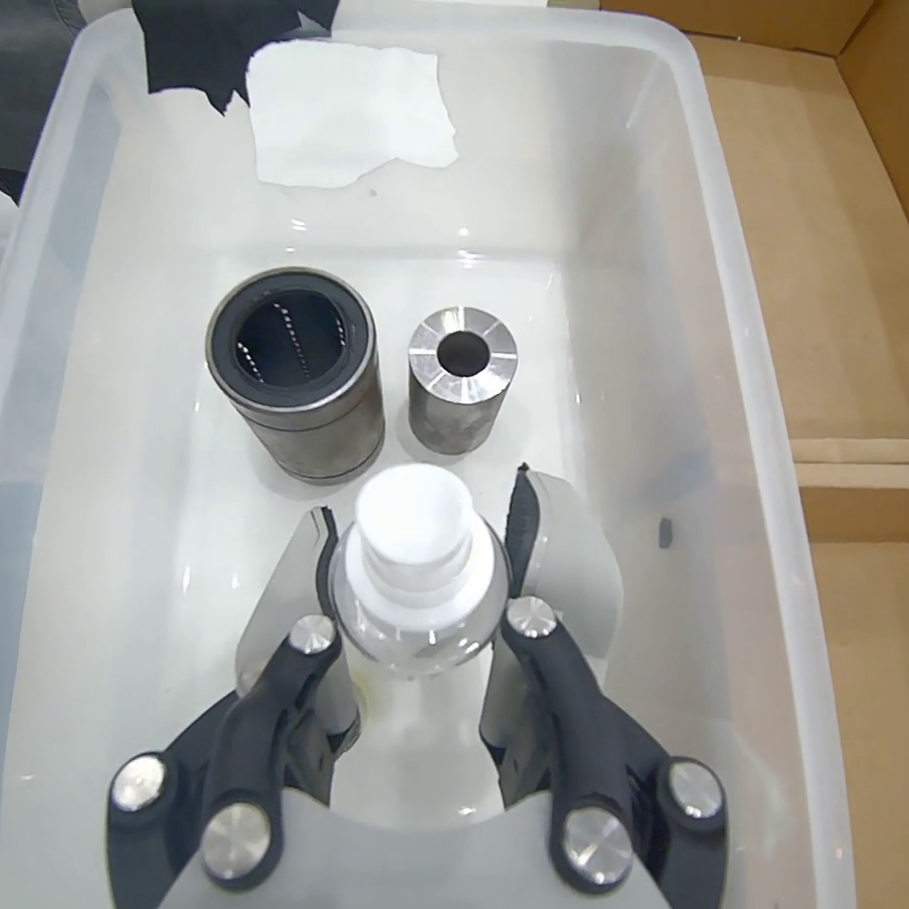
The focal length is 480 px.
closest between the large dark linear bearing and the smaller steel bushing:
large dark linear bearing
breadth of the white paper scrap (centimetres):
4.6
camera depth of the white paper scrap (centimetres):
16.9
